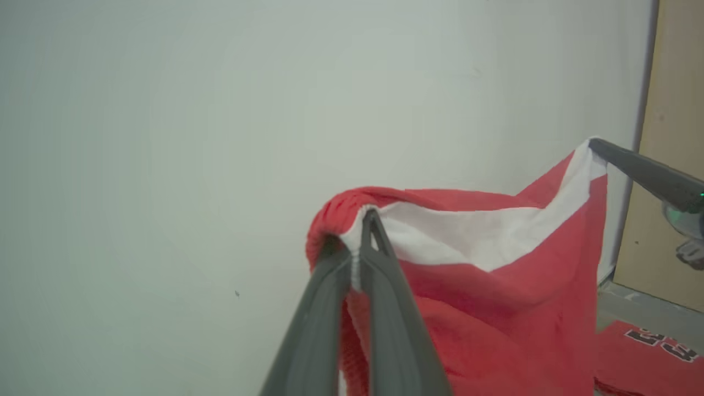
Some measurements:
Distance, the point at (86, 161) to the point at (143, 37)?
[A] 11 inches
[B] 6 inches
B
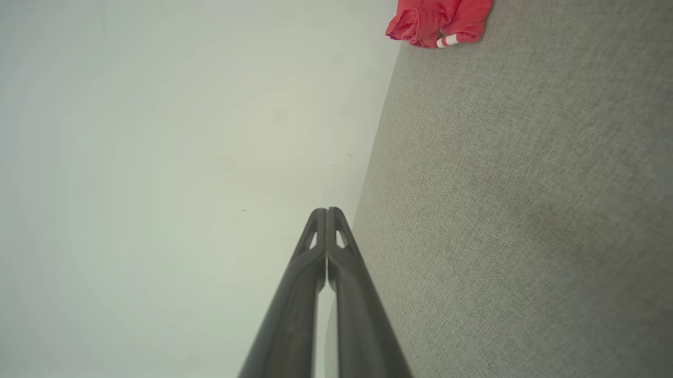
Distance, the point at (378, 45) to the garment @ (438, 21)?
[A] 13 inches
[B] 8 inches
A
